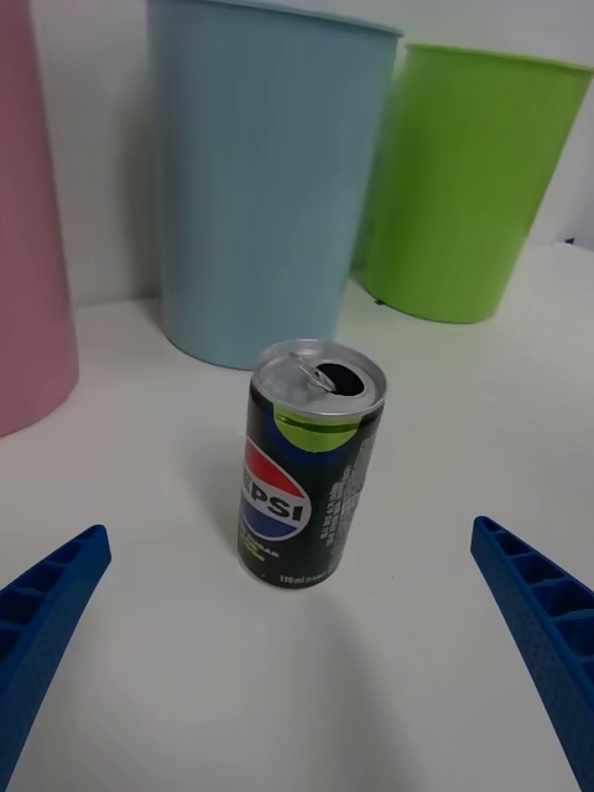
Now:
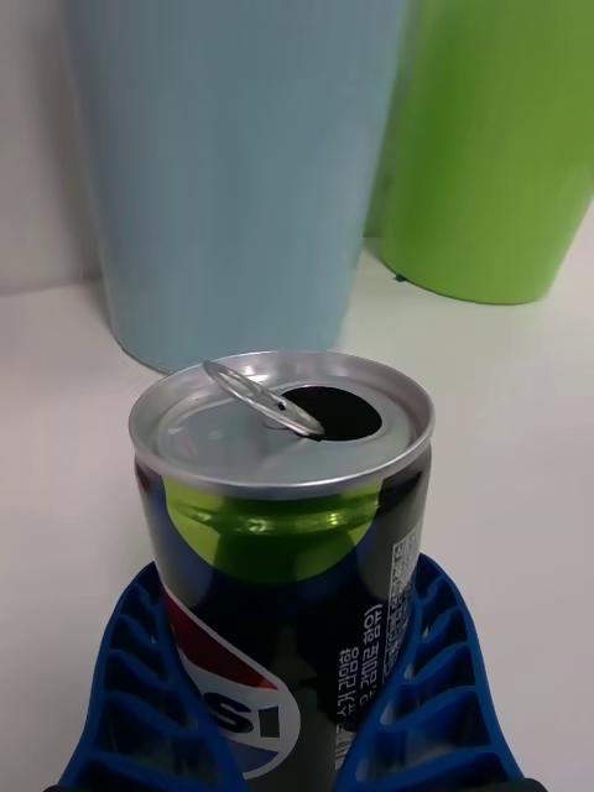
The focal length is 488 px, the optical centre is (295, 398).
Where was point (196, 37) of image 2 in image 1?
[246, 149]
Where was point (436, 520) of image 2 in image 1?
[391, 454]
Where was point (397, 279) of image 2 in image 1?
[377, 302]
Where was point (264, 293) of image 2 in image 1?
[279, 305]
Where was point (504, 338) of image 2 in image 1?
[455, 347]
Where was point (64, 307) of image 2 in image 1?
[127, 315]
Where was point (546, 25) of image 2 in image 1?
[476, 129]
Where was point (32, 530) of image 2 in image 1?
[128, 448]
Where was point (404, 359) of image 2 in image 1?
[378, 358]
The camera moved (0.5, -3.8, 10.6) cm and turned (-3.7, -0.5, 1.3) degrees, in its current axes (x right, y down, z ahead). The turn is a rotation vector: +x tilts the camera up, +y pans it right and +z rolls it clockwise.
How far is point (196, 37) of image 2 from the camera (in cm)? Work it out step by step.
In image 1: (246, 149)
Lens distortion: small
Without the rotation = (246, 149) rotated by (3.7, 0.5, -1.3) degrees = (242, 109)
Parallax in y = 109 - 37 = 72 px
Pixels from centre = 109 - 398 = -289 px
Depth = (focal length * move down - pixels from centre * move ahead) / parallax = (488 * (-3.8) - (-289) * 10.6) / 72 = (-1854.4 - (-3063.4)) / 72 = 1209 / 72 = 16.8 cm
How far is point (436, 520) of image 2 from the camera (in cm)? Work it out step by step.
In image 1: (391, 454)
Lens distortion: small
Without the rotation = (391, 454) rotated by (3.7, 0.5, -1.3) degrees = (396, 420)
Parallax in y = 420 - 520 = -100 px
Pixels from centre = 420 - 398 = 22 px
Depth = (focal length * move down - pixels from centre * move ahead) / parallax = (488 * (-3.8) - 22 * 10.6) / (-100) = (-1854.4 - 233.2) / (-100) = -2087.6 / (-100) = 20.9 cm
